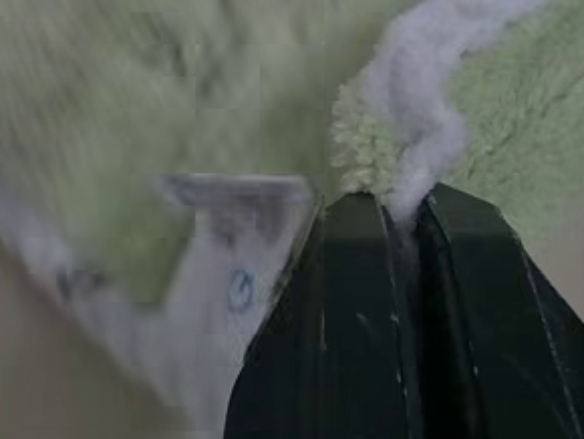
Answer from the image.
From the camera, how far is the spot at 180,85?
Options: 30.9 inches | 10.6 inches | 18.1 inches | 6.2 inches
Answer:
6.2 inches
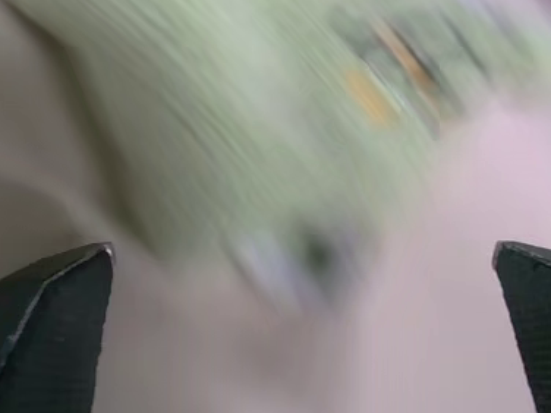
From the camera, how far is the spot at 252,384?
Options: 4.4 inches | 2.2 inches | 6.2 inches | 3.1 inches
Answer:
4.4 inches
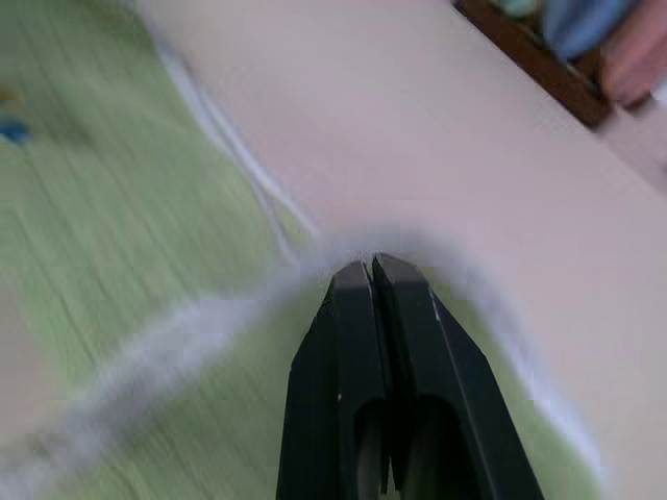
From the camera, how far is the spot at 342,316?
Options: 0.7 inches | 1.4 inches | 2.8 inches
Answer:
2.8 inches
